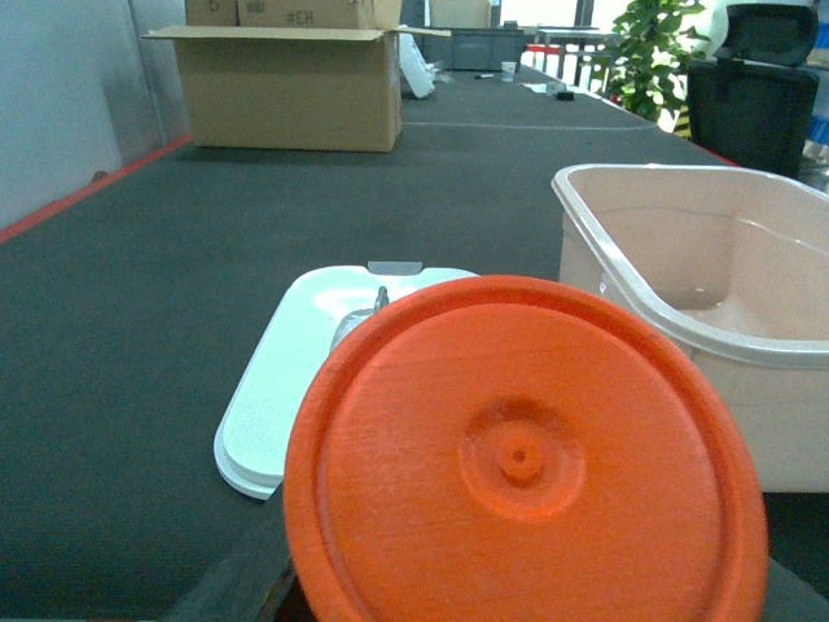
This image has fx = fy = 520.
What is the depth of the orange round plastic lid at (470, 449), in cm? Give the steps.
Real size ≈ 5.6 cm
Edge pixels: (289, 449), (745, 449)
Size in pixels = 745 − 289 = 456 px
Distance from the camera = focal length × real size / size in pixels = 520 × 5.6 / 456 = 6.4 cm
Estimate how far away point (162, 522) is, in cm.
33.7
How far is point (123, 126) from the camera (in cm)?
106.4
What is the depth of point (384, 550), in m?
0.06
